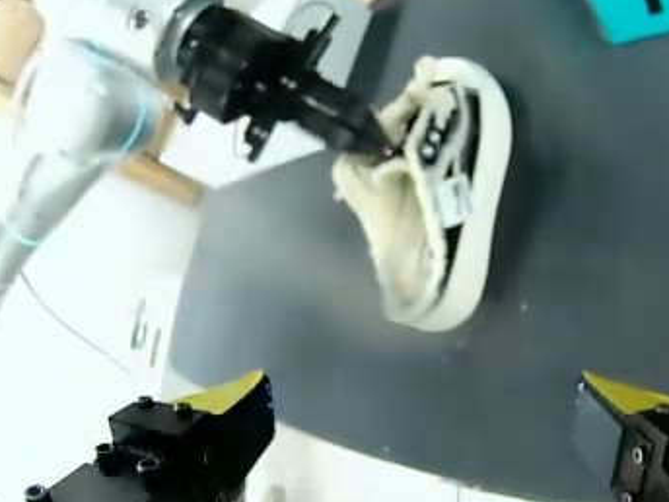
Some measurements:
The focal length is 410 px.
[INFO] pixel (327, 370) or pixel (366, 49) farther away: pixel (366, 49)
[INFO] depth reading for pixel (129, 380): 142.6 centimetres
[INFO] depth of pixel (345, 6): 59.7 centimetres
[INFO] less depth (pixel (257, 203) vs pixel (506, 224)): pixel (506, 224)
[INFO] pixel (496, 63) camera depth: 38.0 centimetres
